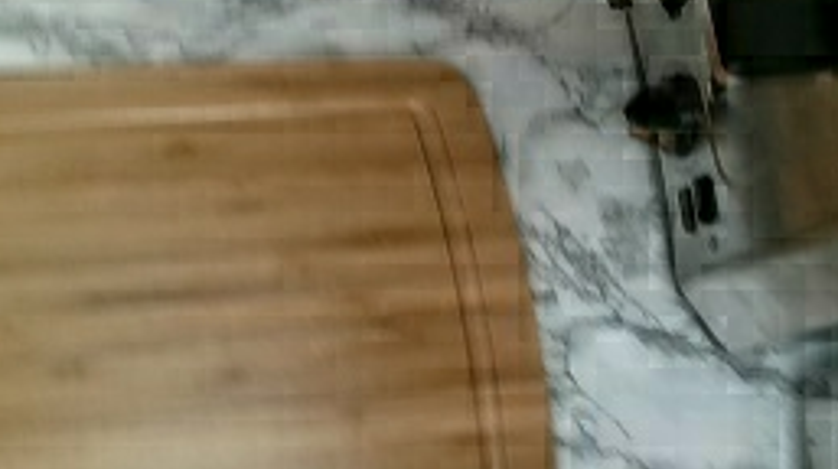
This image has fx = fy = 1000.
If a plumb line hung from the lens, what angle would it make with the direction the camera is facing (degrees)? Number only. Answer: 12
